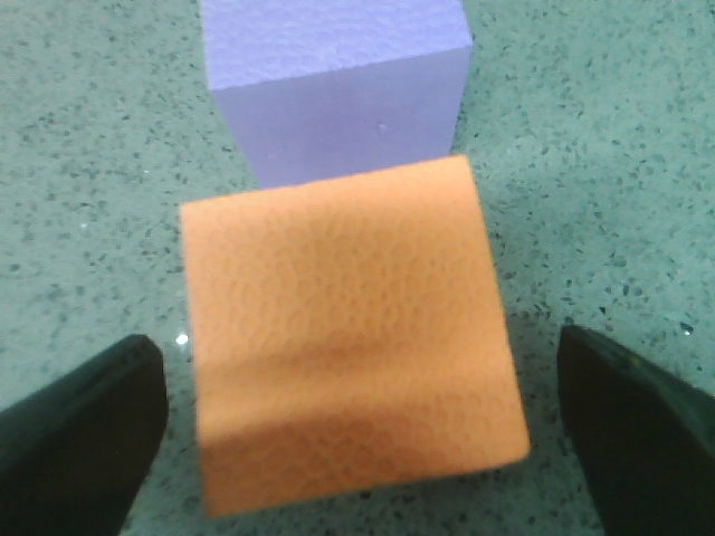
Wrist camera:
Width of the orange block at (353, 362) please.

About 0.058 meters.

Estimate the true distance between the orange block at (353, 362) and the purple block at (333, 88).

About 0.065 meters.

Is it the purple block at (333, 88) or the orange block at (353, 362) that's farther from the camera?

The purple block.

